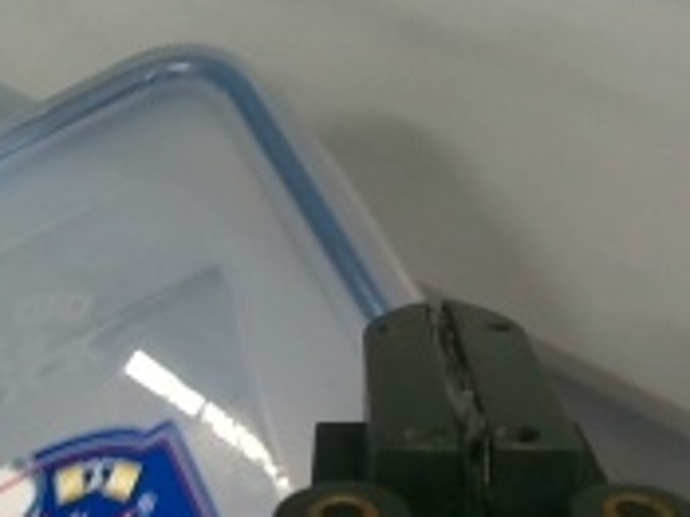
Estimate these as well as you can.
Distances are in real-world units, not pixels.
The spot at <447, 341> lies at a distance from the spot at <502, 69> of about twelve centimetres.
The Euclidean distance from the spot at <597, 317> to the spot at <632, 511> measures eleven centimetres.
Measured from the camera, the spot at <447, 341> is eleven centimetres away.
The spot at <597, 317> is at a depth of eighteen centimetres.
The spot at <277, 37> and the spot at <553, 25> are seven centimetres apart.
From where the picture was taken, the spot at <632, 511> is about seven centimetres away.
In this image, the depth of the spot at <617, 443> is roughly eighteen centimetres.
